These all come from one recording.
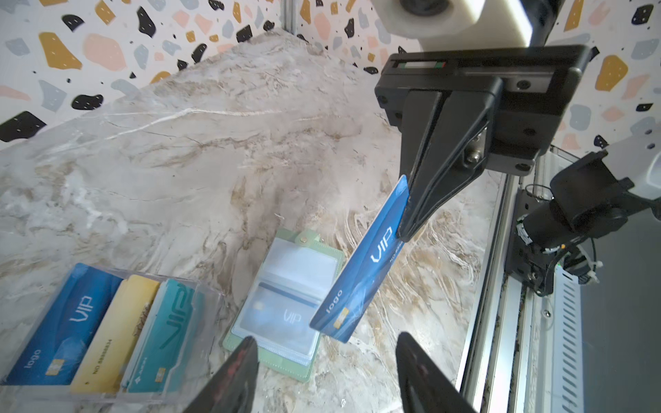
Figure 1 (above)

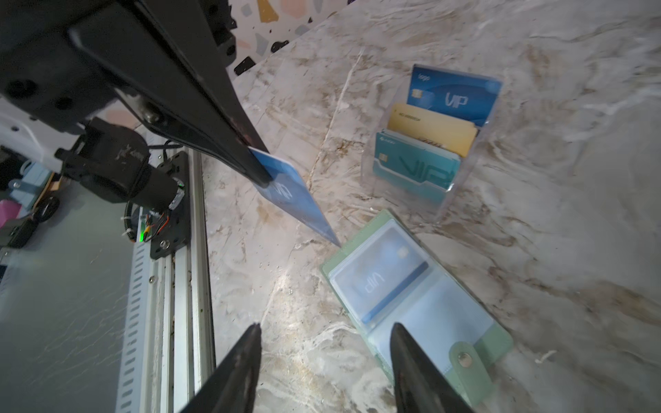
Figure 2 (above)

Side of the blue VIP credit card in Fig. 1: left.
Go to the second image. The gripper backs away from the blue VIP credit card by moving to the left.
